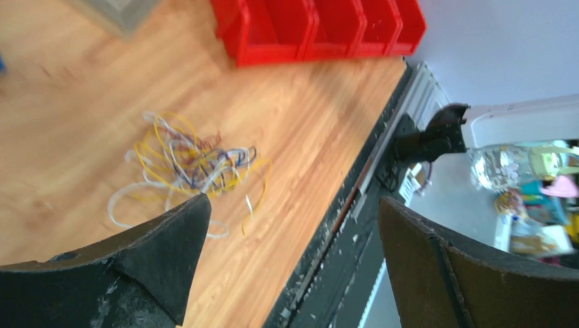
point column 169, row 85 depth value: 14.3 in.
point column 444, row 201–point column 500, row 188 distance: 10.6 in.
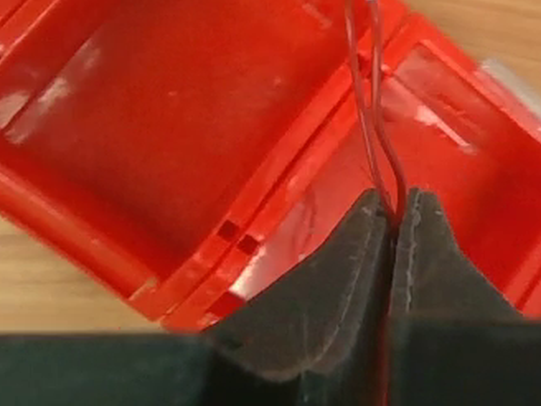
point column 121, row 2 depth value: 14.2 in.
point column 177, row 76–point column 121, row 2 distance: 1.8 in.
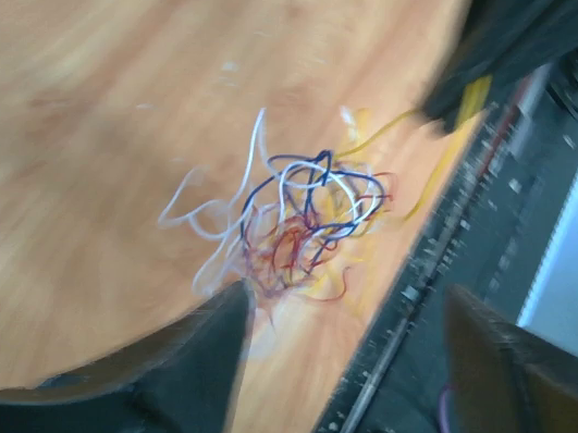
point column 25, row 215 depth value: 11.6 in.
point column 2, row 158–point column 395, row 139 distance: 11.3 in.
